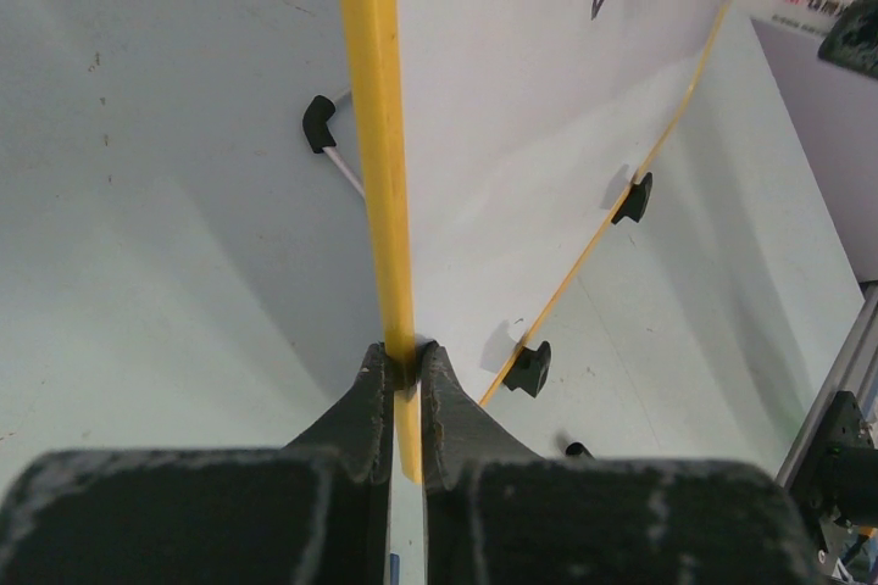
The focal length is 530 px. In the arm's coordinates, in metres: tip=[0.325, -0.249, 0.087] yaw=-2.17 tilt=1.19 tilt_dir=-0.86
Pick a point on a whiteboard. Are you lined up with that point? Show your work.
Whiteboard: at (545, 88)
Going straight down, the gripper lands at: (306, 380)
Offset right in the image ≈ 0.013 m
Offset up in the image ≈ 0.067 m
Image right, in the arm's axes = (cos(yaw), sin(yaw)) = (cos(-2.17), sin(-2.17)) = (-0.564, -0.826)
Image up, in the arm's axes = (-sin(yaw), cos(yaw)) = (0.826, -0.564)
Move = offset right * image right + offset up * image up = 0.013 * (-0.564, -0.826) + 0.067 * (0.826, -0.564) = (0.048, -0.049) m
New position = tip + move = (0.325, -0.249) + (0.048, -0.049) = (0.373, -0.298) m
Distance to move = sqrt(0.048^2 + (-0.049)^2) = 0.069 m
Lined up (within 0.02 m)? 0.069 >= 0.02, so no
